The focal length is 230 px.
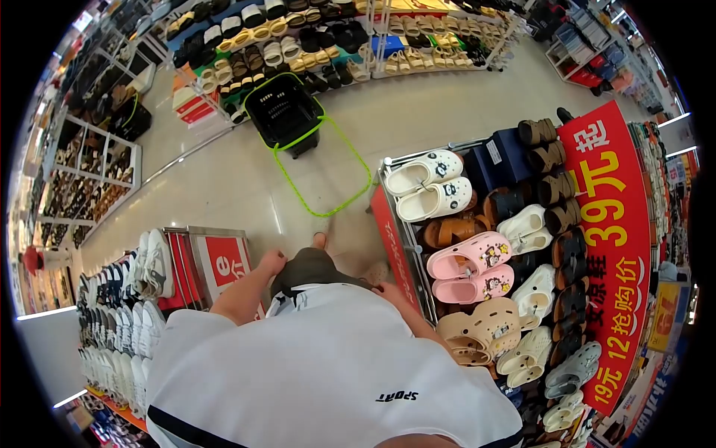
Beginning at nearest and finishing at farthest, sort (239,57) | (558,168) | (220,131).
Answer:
(558,168), (239,57), (220,131)

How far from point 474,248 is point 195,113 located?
6.257 feet

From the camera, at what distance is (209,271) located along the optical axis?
0.895m

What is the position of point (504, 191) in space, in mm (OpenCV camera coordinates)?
(540, -137, 688)

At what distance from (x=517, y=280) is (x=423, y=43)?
1925 millimetres

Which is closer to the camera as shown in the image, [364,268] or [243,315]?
[243,315]

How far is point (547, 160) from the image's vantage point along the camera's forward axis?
0.547m

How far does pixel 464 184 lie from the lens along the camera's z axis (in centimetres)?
62.4

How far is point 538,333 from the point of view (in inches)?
23.35

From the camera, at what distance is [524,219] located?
1.913 ft

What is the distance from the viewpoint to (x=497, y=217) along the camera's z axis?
2.150 ft

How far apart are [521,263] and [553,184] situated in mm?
305

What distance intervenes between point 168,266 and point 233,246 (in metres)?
0.565

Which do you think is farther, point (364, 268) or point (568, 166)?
point (364, 268)

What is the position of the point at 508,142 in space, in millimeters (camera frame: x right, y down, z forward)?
(508, -288, 590)

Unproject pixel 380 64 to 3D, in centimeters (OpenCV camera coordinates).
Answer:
(20.2, -130.2, 145.2)

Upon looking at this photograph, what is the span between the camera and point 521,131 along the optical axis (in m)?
0.573

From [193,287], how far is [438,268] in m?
0.955

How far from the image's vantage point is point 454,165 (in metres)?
0.624

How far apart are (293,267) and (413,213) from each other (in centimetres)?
40.9

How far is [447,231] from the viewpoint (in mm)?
665

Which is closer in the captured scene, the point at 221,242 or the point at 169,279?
the point at 169,279

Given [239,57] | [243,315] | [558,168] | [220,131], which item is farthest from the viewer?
[220,131]
